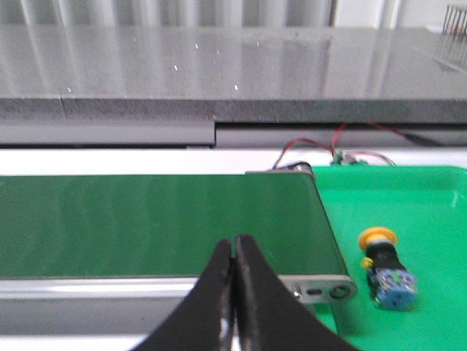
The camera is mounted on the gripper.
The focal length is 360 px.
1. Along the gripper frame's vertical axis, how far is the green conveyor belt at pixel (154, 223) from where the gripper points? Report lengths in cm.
9.4 down
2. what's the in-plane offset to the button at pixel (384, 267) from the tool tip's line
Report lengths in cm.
13.8 to the right; 13.3 down
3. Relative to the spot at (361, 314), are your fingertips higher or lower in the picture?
higher
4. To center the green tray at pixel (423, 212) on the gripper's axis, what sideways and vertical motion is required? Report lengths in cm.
23.5 to the right; 14.1 down
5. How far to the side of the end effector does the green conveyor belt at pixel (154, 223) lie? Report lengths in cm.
7.5 to the left
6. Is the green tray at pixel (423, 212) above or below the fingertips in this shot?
above
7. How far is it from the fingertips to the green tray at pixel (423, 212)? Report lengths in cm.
41.2
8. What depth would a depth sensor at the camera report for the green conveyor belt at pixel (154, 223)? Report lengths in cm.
33.2
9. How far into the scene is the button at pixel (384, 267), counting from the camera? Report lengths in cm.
33.5
